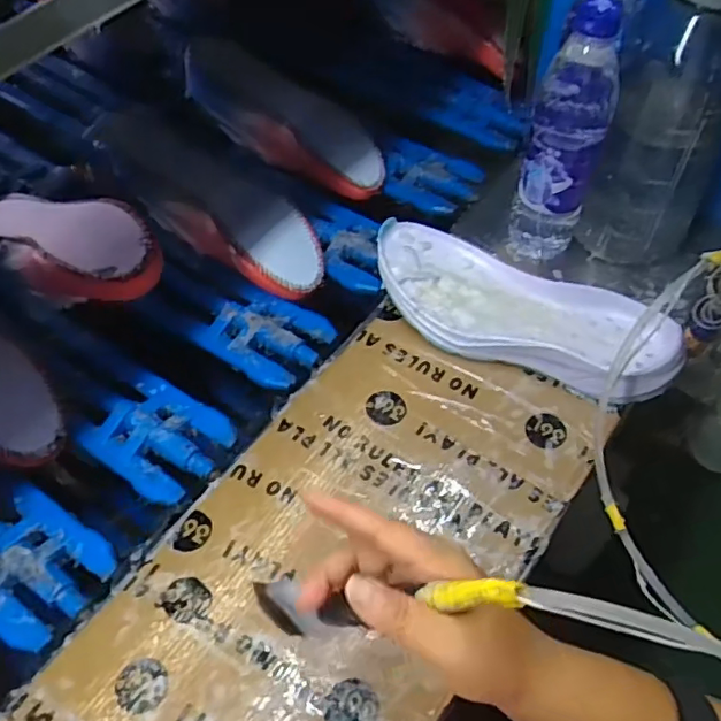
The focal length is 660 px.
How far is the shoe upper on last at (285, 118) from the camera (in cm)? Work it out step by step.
Edges: (184, 62), (384, 182)
Actual size ≈ 26.4 cm
Size in the image = √((384 - 184)² + (182 - 62)²) = 233 px
Depth = focal length · actual size / size in the image = 660 · 26.4 / 233 = 74.8 cm
